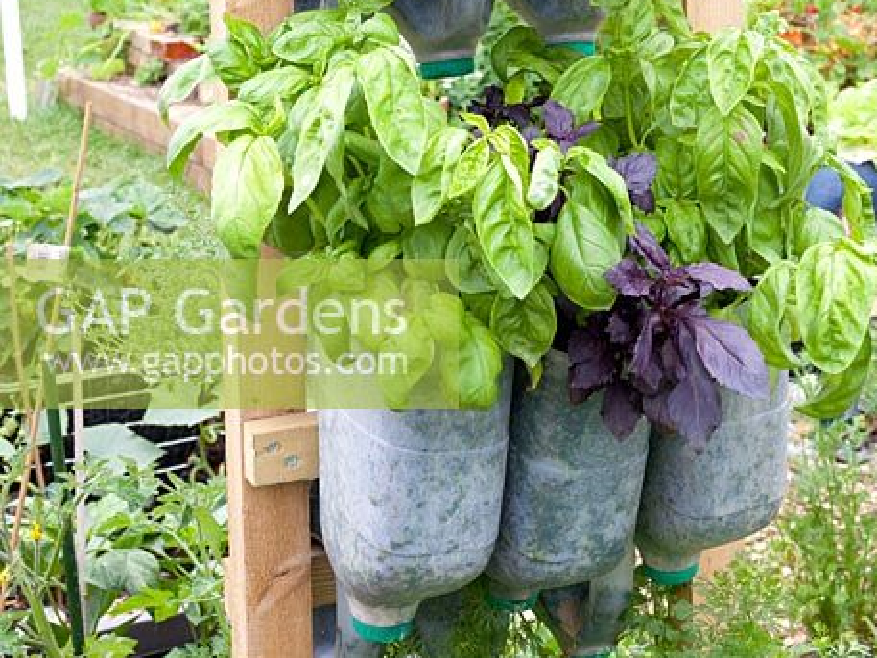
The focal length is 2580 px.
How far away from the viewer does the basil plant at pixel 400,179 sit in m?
1.40

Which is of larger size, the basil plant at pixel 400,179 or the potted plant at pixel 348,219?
potted plant

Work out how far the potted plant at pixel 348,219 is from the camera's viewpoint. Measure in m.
1.42

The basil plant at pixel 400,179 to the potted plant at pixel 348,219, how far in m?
0.04

